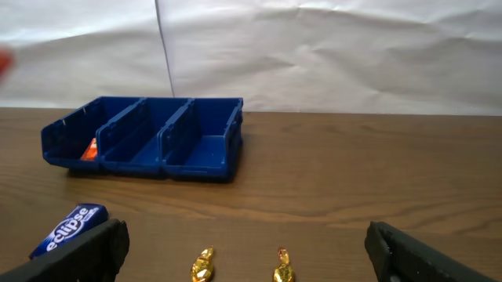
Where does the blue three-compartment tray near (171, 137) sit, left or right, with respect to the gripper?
left
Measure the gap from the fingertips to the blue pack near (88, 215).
roughly 28.4 centimetres
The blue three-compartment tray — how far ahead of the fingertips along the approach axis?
roughly 26.7 centimetres
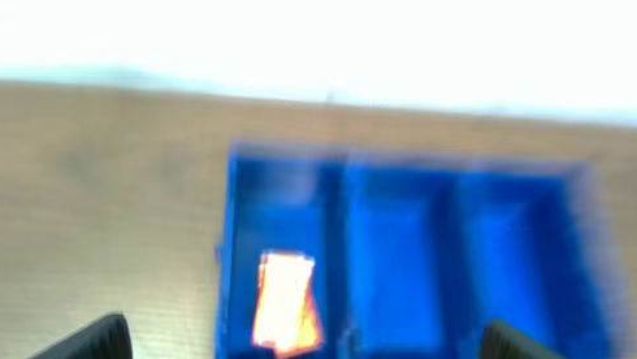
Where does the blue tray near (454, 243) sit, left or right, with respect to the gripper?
right
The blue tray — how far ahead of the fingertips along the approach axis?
roughly 25.0 centimetres
